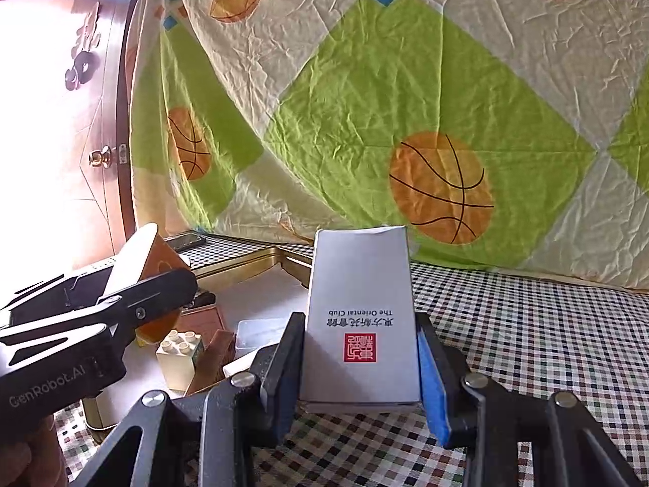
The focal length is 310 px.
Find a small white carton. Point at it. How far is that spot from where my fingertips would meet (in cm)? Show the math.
Where the fingertips would meet: pixel (359, 326), depth ~ 12.9 cm
Small white carton: pixel (360, 345), depth ~ 10.3 cm
Forward = object depth - fingertip depth = 10.3 - 12.9 = -2.6 cm
Right of the fingertips ~ 0.0 cm
Down from the fingertips ~ 0.0 cm
Straight-line distance = sqrt(forward**2 + right**2 + down**2) = sqrt((-2.6)**2 + 0.0**2 + 0.0**2) = 2.6 cm
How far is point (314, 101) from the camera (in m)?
0.452
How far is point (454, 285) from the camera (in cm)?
41.7
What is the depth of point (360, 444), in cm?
17.7
